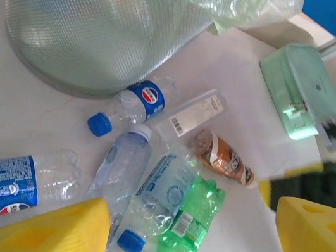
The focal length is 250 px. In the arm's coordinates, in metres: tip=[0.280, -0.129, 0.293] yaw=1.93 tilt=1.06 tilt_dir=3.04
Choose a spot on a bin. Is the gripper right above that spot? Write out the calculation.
Bin: pixel (99, 29)
Spot straight below the gripper: (50, 228)
Error right in the picture ≈ -0.023 m (as if seen from straight overhead; perspective puts the point's pixel right of the landing spot)
Error up in the picture ≈ 0.164 m
Picture right, in the arm's axes = (cos(yaw), sin(yaw)) = (cos(1.93), sin(1.93)) = (-0.352, 0.936)
Picture up, in the arm's axes = (-sin(yaw), cos(yaw)) = (-0.936, -0.352)
Move = error right × picture right + error up × picture up = -0.023 × (-0.352, 0.936) + 0.164 × (-0.936, -0.352) = (-0.145, -0.079) m
New position = tip + move = (0.280, -0.129) + (-0.145, -0.079) = (0.135, -0.208) m
Length of the move = √((-0.145)² + (-0.079)²) = 0.165 m
Lined up (within 0.02 m)? 0.165 ≥ 0.02, so no
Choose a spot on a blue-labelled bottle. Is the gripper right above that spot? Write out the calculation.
Blue-labelled bottle: pixel (23, 185)
Spot straight below the gripper: (50, 228)
Error right in the picture ≈ -0.042 m
Error up in the picture ≈ 0.038 m
Picture right, in the arm's axes = (cos(yaw), sin(yaw)) = (cos(1.93), sin(1.93)) = (-0.352, 0.936)
Picture up, in the arm's axes = (-sin(yaw), cos(yaw)) = (-0.936, -0.352)
Move = error right × picture right + error up × picture up = -0.042 × (-0.352, 0.936) + 0.038 × (-0.936, -0.352) = (-0.021, -0.053) m
New position = tip + move = (0.280, -0.129) + (-0.021, -0.053) = (0.259, -0.182) m
Length of the move = √((-0.021)² + (-0.053)²) = 0.057 m
Lined up (within 0.02 m)? 0.057 ≥ 0.02, so no
